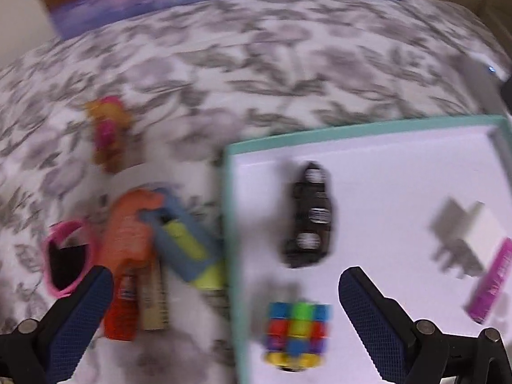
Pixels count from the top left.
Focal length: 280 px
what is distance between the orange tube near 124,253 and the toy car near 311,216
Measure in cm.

It comes to 12.0 centimeters.

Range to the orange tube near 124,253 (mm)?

Roughly 165 millimeters from the viewpoint.

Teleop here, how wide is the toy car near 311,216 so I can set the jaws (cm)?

I'd put it at 2.7 centimeters.

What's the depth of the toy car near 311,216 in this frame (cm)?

The depth is 16.8 centimeters.

